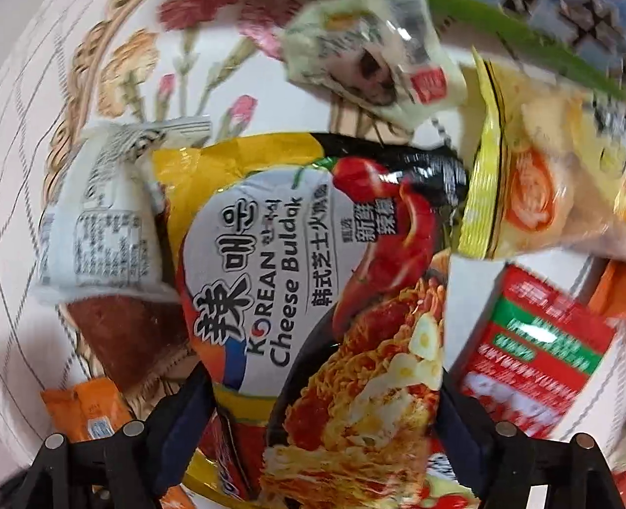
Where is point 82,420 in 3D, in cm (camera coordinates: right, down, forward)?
(-15.0, 10.1, 13.2)

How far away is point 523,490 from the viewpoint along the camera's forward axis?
36mm

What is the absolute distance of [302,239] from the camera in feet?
0.262

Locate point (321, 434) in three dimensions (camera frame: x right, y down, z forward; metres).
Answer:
(0.002, 0.050, 0.074)

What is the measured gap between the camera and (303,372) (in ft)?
0.247

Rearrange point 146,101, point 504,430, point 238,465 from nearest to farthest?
point 504,430 → point 238,465 → point 146,101

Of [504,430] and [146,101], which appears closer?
[504,430]

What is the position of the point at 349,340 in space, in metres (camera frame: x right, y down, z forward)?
(0.009, 0.022, 0.075)

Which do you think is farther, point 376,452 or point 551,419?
point 551,419

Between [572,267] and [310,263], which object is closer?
[310,263]

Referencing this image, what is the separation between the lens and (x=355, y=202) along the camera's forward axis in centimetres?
8.0

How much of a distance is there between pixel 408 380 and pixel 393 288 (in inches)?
0.97

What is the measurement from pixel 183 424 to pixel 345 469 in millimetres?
49

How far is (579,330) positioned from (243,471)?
0.478ft

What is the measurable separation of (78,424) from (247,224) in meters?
0.185

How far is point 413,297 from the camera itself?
0.075 m

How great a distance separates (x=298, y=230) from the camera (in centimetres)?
8.0

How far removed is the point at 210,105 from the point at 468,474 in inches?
6.55

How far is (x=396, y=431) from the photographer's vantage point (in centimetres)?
7.2

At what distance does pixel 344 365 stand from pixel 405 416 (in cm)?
2.3

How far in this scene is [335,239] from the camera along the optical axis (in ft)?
0.259

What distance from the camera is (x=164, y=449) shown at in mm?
58

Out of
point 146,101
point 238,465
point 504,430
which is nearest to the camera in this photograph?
point 504,430
